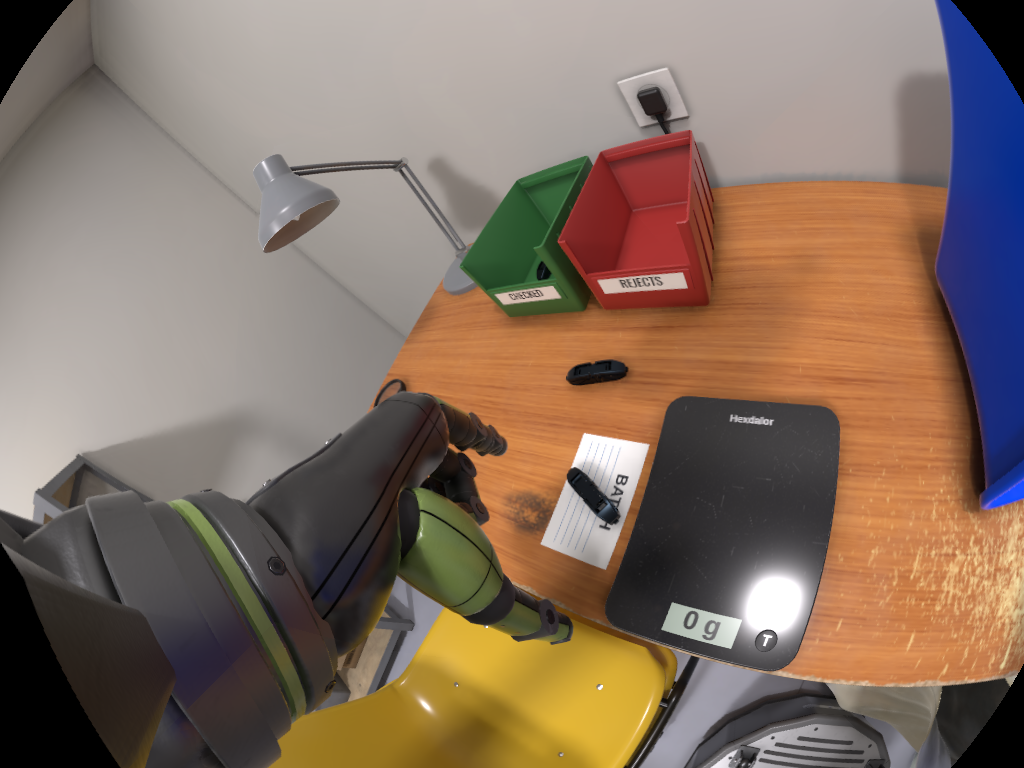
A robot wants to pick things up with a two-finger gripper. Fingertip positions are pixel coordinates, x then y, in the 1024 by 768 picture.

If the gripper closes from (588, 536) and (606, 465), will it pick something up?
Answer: Yes

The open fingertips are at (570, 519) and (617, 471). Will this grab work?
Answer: Yes

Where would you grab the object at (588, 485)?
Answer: [[579, 510], [608, 482]]

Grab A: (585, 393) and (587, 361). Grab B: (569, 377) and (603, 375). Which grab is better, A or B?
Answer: A

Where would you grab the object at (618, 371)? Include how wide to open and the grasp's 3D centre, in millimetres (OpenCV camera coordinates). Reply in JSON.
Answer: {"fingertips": [[586, 357], [613, 394]], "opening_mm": 70, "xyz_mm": [101, -11, 397]}

